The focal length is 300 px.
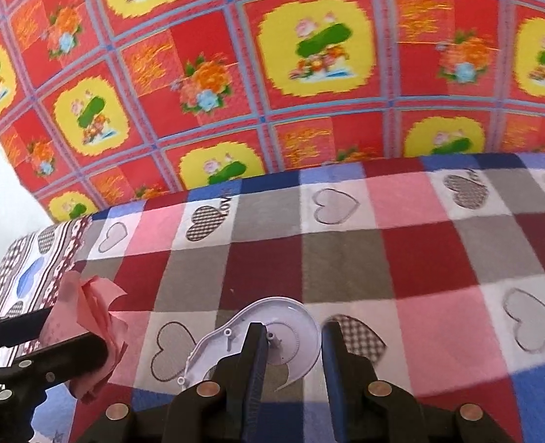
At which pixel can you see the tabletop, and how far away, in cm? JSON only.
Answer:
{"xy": [443, 243], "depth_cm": 24.0}

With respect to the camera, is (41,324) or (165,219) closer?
(41,324)

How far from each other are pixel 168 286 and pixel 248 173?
18.0cm

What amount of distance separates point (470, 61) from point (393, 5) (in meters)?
0.108

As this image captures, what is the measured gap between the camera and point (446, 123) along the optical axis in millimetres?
312

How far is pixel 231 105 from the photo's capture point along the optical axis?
0.330 metres

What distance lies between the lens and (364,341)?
19.8cm

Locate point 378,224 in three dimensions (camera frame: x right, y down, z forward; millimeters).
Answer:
(100, 2, 277)

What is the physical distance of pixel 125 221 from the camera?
401 mm

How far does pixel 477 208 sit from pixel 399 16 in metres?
0.214

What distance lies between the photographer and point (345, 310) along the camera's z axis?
221 millimetres

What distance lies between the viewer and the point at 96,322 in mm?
135

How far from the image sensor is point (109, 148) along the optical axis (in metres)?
0.372

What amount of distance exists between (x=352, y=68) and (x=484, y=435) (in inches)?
12.86

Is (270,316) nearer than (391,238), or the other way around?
(270,316)

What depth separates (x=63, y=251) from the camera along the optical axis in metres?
0.402

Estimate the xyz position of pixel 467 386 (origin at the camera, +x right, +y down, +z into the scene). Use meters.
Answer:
(0.129, 0.108, 0.148)

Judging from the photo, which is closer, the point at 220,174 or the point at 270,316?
the point at 270,316
